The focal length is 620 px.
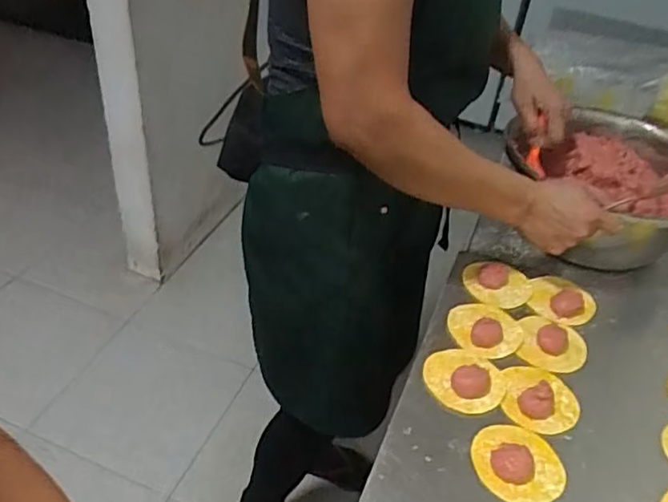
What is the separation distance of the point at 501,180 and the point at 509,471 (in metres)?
0.292

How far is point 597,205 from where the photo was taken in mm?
690

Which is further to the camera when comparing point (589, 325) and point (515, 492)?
point (589, 325)

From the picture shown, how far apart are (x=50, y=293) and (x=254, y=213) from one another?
3.934 feet

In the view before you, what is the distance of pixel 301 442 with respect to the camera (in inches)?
52.51

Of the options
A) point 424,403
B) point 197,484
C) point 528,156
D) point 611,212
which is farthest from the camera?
point 197,484

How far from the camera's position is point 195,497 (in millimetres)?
1379

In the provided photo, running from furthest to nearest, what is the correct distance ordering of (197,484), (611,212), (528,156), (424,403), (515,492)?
(197,484) → (528,156) → (611,212) → (424,403) → (515,492)

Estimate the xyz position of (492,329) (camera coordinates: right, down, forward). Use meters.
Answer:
(0.178, 0.088, 0.692)

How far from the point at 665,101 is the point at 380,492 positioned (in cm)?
89.0

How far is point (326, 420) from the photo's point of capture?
3.149 feet

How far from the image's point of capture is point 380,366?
35.67 inches

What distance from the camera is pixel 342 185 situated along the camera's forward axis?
706mm

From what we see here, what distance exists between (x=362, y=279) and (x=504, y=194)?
23.5 centimetres

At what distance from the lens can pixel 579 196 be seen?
0.701 metres

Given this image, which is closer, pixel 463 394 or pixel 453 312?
pixel 463 394

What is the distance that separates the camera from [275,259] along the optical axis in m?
0.818

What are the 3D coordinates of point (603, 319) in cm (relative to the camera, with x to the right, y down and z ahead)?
(31.9, 8.1, 73.0)

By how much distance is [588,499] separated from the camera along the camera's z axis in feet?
1.836

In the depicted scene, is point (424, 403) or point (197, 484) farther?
point (197, 484)

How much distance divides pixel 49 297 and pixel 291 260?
120.9 centimetres

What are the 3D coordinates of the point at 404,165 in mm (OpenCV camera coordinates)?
(70, -85, 617)

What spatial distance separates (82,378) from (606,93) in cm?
142.5
